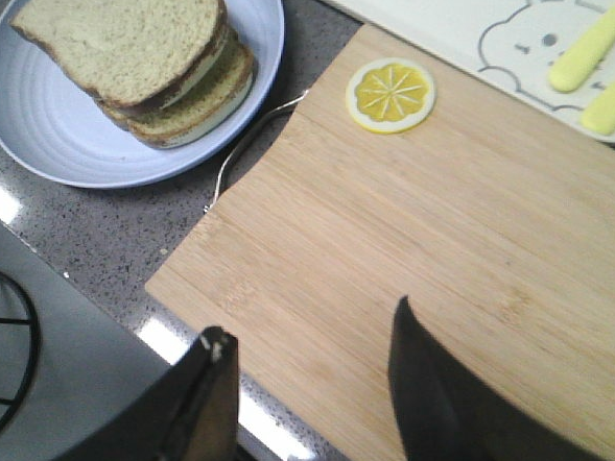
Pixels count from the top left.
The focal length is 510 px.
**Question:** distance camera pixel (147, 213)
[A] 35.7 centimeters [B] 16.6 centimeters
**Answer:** [A]

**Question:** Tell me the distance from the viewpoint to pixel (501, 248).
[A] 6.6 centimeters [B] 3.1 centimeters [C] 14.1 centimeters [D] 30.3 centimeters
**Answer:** [D]

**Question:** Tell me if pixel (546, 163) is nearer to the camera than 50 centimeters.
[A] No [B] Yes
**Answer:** [B]

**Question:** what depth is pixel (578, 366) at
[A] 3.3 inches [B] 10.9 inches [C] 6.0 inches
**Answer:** [B]

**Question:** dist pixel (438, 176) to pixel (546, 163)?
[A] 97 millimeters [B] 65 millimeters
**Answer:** [B]

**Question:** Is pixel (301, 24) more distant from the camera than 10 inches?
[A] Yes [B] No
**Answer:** [A]

